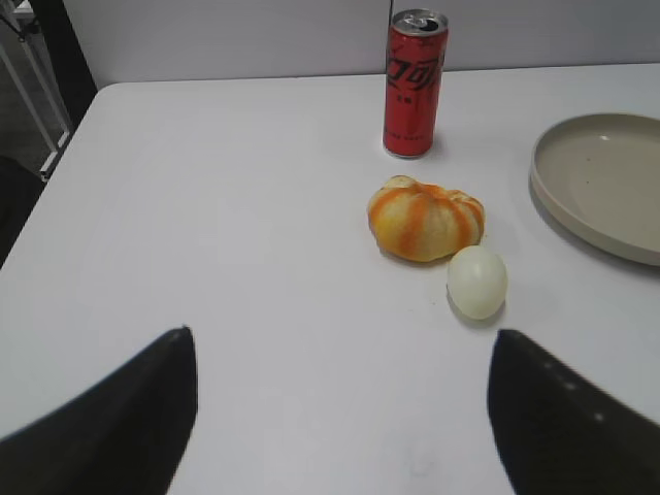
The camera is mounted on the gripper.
<question>What depth would a depth sensor at the camera report for the point at (312, 110)? Answer in centimeters.</question>
<answer>59.4</answer>
<question>What's the distance to the point at (276, 83) from the camera position? Answer in centimeters.</question>
<answer>64.2</answer>
<question>Give me the depth of the point at (604, 282). Answer in centimeters.</question>
<answer>40.3</answer>
<question>What distance separates the point at (496, 30) from the camera? Answer in centimeters.</question>
<answer>62.3</answer>
